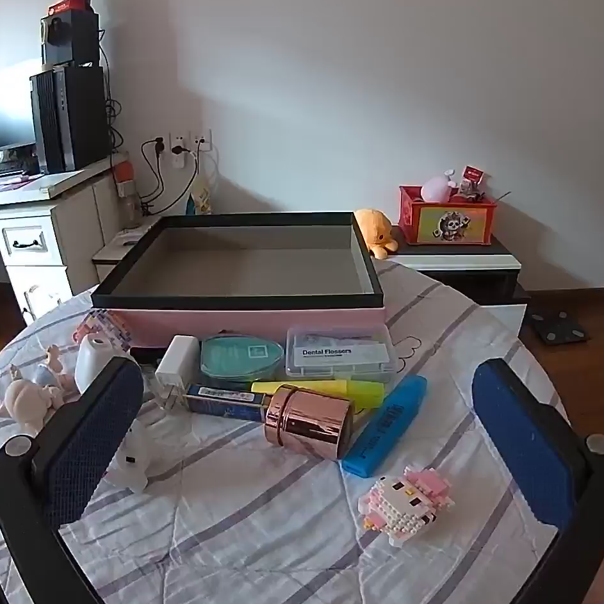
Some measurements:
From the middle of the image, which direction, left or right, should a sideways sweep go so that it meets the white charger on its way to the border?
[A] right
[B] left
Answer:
[B] left
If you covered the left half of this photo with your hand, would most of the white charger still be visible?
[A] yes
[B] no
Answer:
[B] no
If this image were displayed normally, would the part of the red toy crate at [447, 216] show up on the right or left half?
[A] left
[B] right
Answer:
[B] right
